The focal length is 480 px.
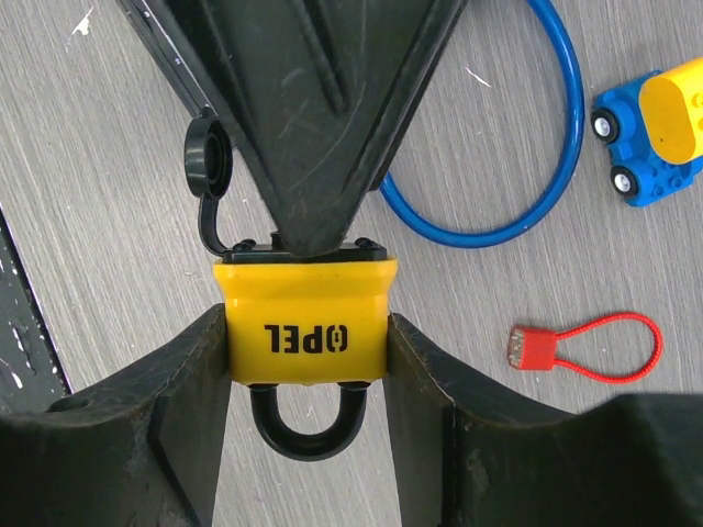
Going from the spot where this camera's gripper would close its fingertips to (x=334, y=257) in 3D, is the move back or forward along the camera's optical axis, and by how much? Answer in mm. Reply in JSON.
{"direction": "back", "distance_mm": 25}

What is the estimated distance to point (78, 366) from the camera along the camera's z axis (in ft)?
1.171

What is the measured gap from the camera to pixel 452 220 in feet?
1.272

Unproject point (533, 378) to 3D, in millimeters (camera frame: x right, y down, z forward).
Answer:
(156, 99, 420)

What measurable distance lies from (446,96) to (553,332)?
210mm

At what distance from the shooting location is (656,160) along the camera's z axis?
1.251 feet

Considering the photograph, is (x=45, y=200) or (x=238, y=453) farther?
(x=238, y=453)

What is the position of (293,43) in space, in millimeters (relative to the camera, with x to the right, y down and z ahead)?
(-11, -43, 91)

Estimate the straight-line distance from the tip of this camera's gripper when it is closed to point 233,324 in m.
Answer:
0.030

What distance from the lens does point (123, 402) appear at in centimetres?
7.4

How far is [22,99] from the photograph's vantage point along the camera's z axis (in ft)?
1.062

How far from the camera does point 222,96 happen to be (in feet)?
0.310

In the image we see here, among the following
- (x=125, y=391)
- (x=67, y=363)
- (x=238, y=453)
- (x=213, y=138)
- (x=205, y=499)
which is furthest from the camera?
(x=238, y=453)

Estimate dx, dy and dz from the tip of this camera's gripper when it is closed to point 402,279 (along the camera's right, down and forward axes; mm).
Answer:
(54, -4, 240)

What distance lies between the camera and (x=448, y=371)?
95mm

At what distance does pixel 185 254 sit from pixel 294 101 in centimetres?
28.7

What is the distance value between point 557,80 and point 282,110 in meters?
0.355

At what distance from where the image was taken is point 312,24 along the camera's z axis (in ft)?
0.292

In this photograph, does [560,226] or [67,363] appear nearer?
[67,363]

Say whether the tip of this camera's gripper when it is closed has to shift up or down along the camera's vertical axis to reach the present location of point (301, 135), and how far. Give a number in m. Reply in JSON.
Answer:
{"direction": "up", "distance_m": 0.045}

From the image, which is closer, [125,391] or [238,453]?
[125,391]

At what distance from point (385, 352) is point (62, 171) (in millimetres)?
316

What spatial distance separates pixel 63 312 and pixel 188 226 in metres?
0.118

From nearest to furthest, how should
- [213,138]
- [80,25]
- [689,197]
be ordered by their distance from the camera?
[213,138] → [80,25] → [689,197]

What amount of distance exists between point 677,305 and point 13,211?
0.548 m

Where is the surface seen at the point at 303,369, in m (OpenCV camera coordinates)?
(-0.013, 0.028, 0.126)

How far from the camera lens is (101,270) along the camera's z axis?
0.350 metres
